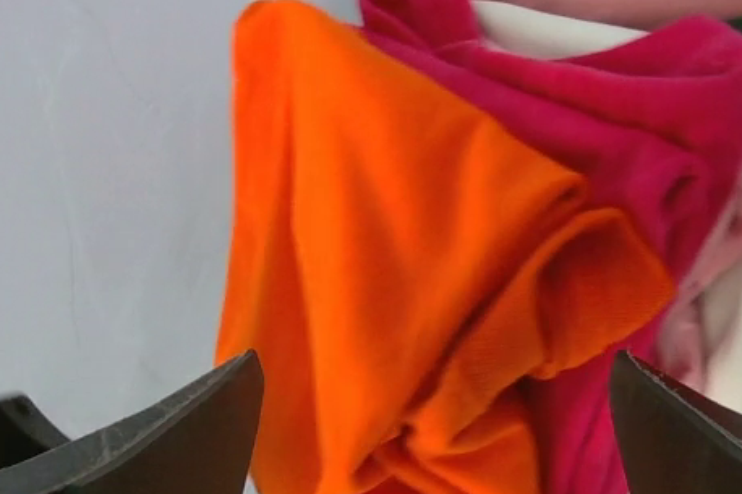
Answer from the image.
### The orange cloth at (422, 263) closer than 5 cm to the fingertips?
yes

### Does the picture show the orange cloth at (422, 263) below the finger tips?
no

